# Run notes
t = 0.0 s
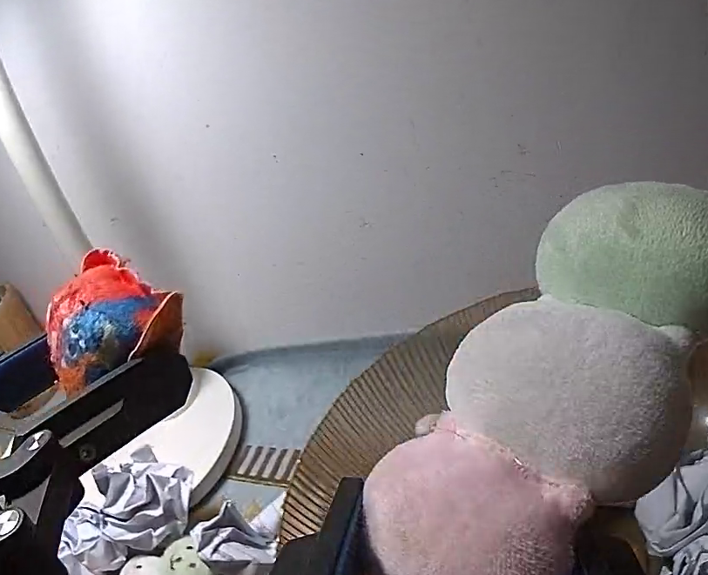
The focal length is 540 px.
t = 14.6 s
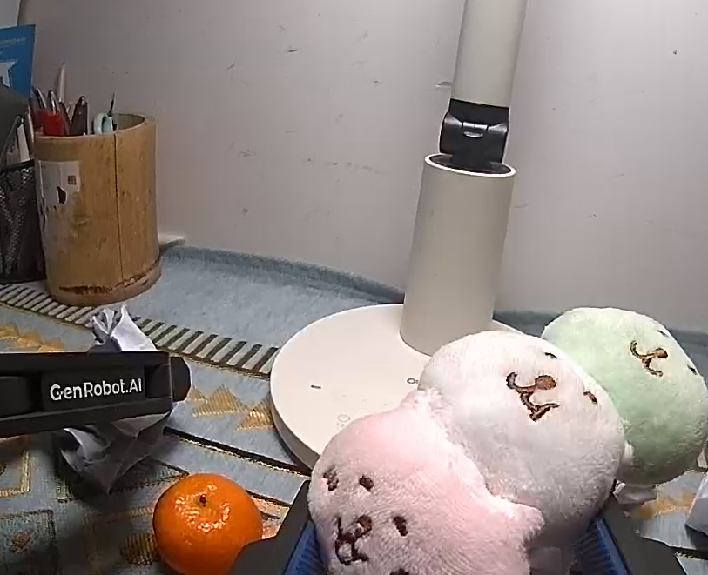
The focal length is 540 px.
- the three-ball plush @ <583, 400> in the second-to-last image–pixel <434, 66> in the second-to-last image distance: 9.0 in
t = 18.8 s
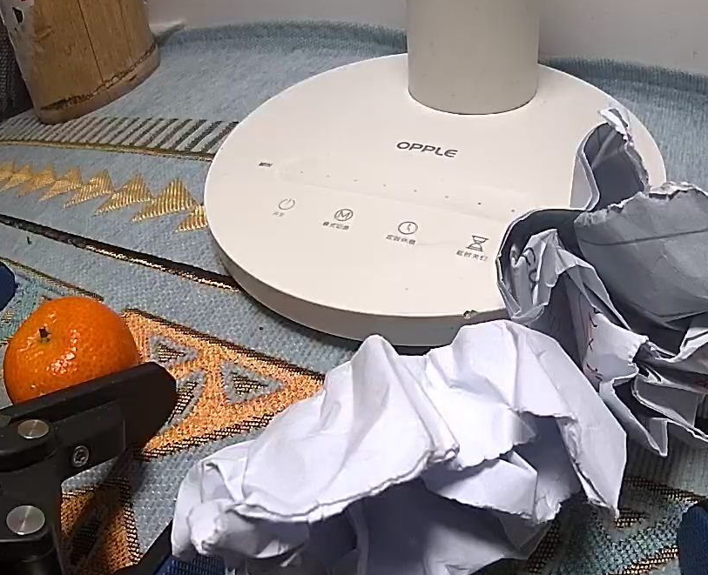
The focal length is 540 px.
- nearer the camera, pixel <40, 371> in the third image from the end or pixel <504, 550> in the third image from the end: Pixel <504, 550> in the third image from the end
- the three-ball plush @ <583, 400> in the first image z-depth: 3.4 in
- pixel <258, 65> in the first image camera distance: 11.8 in
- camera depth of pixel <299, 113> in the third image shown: 8.1 in
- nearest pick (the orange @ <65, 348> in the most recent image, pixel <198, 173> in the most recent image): The orange @ <65, 348> in the most recent image
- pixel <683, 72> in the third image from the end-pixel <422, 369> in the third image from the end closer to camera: Pixel <683, 72> in the third image from the end
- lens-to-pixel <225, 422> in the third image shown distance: 5.3 in
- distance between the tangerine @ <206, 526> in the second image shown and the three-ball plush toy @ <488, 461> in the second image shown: 4.4 in
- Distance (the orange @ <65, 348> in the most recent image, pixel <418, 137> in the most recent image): 5.1 in
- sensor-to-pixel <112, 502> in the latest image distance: 4.9 in
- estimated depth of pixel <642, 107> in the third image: 8.4 in
